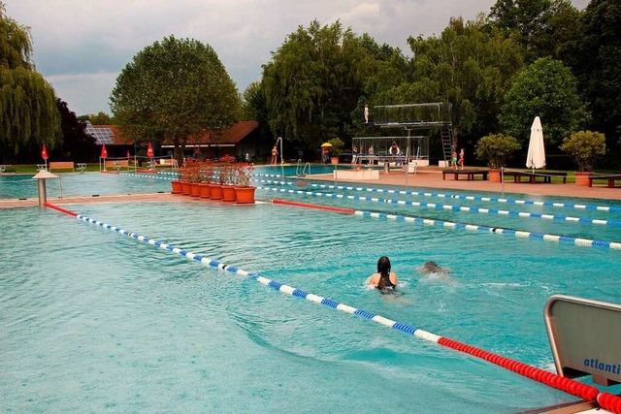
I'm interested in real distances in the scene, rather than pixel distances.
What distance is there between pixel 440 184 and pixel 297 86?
31990 mm

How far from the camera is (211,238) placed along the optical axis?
15.1 metres

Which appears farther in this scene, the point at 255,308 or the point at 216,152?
the point at 216,152

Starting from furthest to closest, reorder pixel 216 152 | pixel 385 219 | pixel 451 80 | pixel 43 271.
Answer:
1. pixel 216 152
2. pixel 451 80
3. pixel 385 219
4. pixel 43 271

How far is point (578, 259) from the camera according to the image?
12.3 meters

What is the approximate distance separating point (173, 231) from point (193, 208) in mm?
5171

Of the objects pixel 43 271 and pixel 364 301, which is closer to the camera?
pixel 364 301

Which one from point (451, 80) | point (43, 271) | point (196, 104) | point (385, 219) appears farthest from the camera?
point (196, 104)

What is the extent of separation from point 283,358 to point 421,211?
13567mm

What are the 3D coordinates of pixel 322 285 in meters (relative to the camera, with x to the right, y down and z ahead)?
(0.20, 1.28, 10.45)

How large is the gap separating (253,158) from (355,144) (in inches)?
1132

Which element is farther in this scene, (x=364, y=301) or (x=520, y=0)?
(x=520, y=0)

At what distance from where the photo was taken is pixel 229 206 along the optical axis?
2202 centimetres

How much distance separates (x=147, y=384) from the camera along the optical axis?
20.5 ft

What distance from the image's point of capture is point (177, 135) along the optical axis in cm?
5925

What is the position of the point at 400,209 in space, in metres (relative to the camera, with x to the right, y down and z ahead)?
(2.87, 0.09, 20.62)

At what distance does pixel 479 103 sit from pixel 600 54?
8.95 m

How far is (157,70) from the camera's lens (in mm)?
64062

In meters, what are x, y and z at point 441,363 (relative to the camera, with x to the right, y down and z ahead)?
(1.40, 1.67, 6.89)

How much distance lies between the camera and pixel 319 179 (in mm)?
35625

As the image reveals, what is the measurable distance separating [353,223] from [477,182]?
14.9m

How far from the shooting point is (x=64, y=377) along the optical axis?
21.1 ft

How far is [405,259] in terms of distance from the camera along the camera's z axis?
12461 mm
